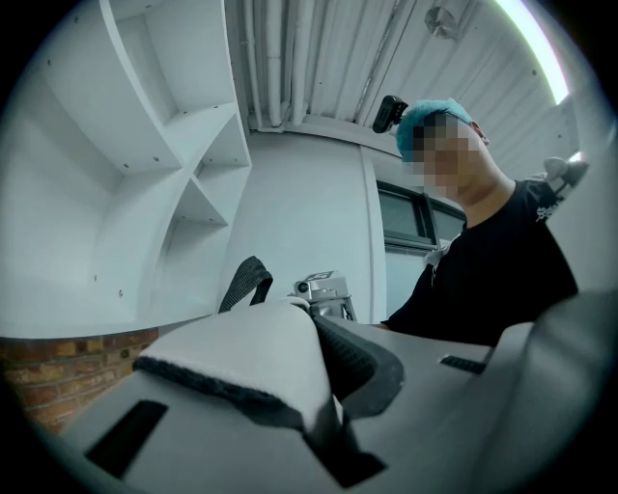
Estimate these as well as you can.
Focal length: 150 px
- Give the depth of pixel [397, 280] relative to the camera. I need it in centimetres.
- 123cm.
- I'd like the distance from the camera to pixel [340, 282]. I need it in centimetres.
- Close to 23cm.
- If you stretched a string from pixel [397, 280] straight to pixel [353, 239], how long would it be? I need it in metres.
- I get 0.72m.
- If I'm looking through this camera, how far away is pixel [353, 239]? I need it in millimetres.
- 915mm or so.
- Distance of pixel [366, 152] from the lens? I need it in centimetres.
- It's 120cm away.
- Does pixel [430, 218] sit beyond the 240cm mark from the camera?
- no
